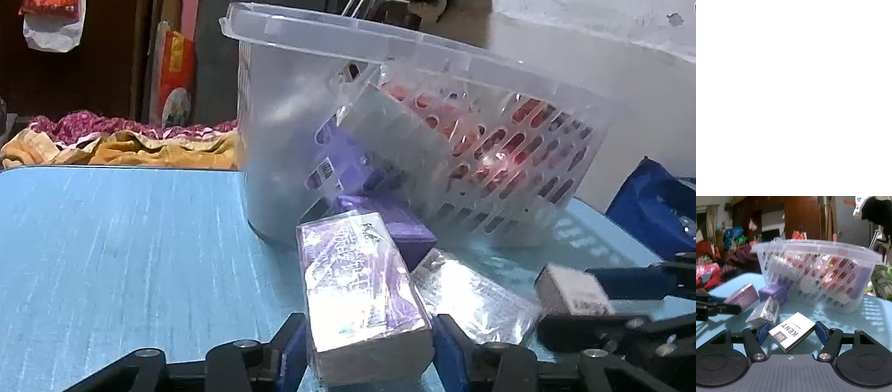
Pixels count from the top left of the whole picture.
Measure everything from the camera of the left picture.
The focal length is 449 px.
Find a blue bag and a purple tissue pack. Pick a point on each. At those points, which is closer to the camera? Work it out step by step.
Blue bag: at (676, 211), depth ≈ 66.2 cm
Purple tissue pack: at (361, 289), depth ≈ 15.5 cm
Compare the depths: 15.5 < 66.2
Closer: purple tissue pack
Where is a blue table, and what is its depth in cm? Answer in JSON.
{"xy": [88, 253], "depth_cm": 20.9}
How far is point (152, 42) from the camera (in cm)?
205.2
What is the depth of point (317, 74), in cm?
20.7
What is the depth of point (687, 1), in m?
0.62
